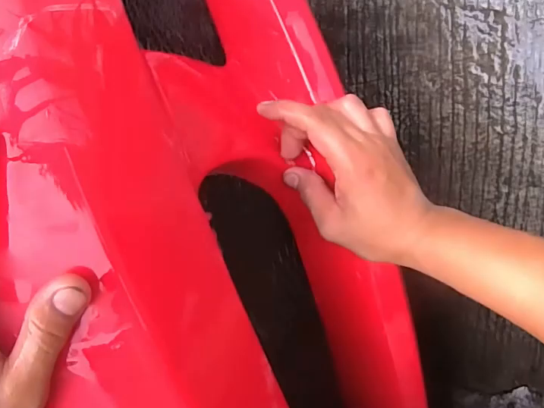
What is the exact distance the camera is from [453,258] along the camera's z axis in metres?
0.312

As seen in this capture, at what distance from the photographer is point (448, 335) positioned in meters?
0.618

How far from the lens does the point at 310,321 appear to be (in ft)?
1.439

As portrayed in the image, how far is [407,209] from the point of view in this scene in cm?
32.8

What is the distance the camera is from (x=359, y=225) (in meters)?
0.332

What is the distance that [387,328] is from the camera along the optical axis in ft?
1.346

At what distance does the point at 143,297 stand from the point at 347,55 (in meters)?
0.480

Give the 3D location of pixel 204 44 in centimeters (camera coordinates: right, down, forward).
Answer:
(-6.5, -13.9, 39.7)

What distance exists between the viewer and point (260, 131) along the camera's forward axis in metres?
0.389

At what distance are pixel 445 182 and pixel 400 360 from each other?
0.832ft

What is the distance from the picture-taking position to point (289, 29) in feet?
1.258

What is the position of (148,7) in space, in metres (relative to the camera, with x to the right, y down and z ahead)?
(-0.107, -0.154, 0.343)

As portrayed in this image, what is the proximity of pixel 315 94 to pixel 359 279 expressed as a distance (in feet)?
0.550

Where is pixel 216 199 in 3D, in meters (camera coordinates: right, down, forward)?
(-0.043, -0.004, 0.364)

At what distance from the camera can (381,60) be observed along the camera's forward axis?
0.575m
